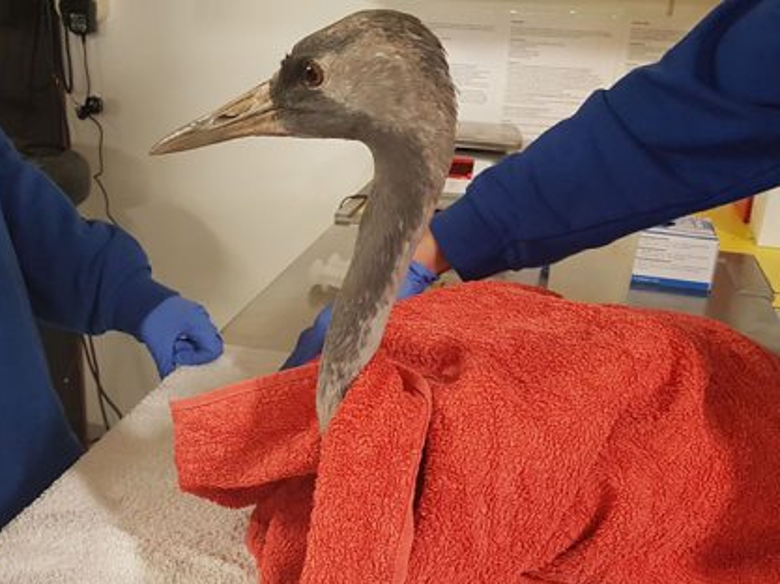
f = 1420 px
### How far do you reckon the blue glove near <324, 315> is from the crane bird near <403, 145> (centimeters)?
36.2 centimeters.

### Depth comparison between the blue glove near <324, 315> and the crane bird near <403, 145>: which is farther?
The blue glove.

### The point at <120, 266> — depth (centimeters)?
160.5 centimeters.

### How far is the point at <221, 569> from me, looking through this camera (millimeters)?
1289 millimeters.

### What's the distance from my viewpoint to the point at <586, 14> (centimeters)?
221.5 centimeters.

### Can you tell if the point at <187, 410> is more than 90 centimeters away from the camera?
Yes.

